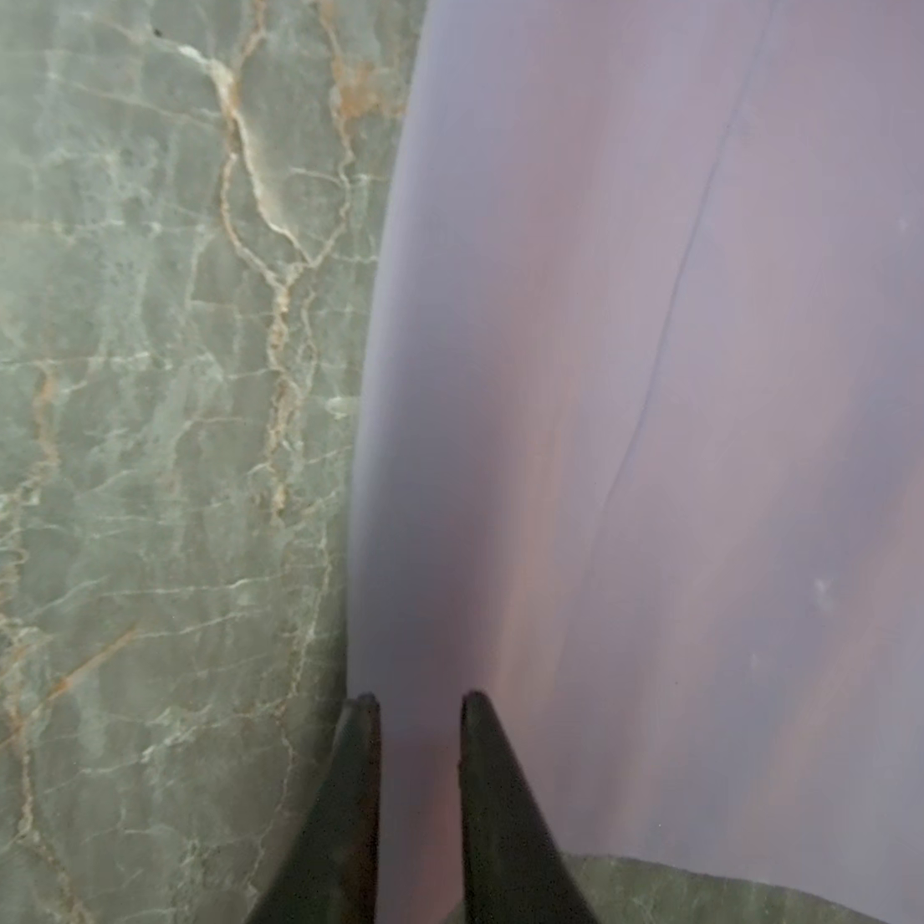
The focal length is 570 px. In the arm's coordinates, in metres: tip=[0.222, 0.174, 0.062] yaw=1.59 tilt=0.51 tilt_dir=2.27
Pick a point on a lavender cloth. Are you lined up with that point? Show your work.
Lavender cloth: at (802, 244)
Where the gripper would land: (321, 592)
Offset right in the image: about 0.163 m
Offset up in the image: about 0.086 m
Image right, in the arm's axes = (cos(yaw), sin(yaw)) = (cos(1.59), sin(1.59)) = (-0.019, 1.000)
Image up, in the arm's axes = (-sin(yaw), cos(yaw)) = (-1.000, -0.019)
Move = offset right * image right + offset up * image up = 0.163 * (-0.019, 1.000) + 0.086 * (-1.000, -0.019) = (-0.089, 0.161) m
New position = tip + move = (0.222, 0.174) + (-0.089, 0.161) = (0.133, 0.335) m
Length of the move = sqrt((-0.089)^2 + 0.161^2) = 0.184 m
Lined up (within 0.02 m)? 0.184 >= 0.02, so no
